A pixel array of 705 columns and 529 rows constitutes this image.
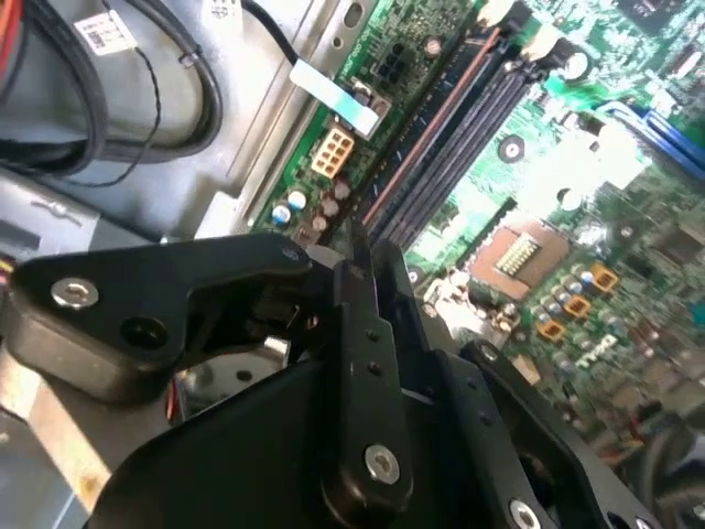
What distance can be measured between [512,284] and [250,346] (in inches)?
6.26

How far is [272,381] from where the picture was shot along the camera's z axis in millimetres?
79

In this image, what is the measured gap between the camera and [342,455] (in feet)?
0.198

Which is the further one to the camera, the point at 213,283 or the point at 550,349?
the point at 550,349

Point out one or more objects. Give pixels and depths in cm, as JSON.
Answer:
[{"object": "ram", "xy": [430, 126], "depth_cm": 15.4}]

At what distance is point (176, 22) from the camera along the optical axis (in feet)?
0.537

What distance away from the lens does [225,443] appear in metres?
0.063

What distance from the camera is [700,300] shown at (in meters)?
0.231

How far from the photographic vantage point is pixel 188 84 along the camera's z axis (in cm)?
18.7

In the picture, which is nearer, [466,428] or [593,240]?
[466,428]

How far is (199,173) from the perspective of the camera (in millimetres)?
205

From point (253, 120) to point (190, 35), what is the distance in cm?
4.1

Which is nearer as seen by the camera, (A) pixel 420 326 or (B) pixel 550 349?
(A) pixel 420 326

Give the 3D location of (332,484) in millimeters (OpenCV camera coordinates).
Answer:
(-3, 31, 60)

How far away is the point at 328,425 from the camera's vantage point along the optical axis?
0.229 ft

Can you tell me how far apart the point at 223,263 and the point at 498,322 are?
17.5 centimetres

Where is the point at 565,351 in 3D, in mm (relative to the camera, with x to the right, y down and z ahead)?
(122, 50, 247)

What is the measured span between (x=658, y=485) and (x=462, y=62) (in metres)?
0.208
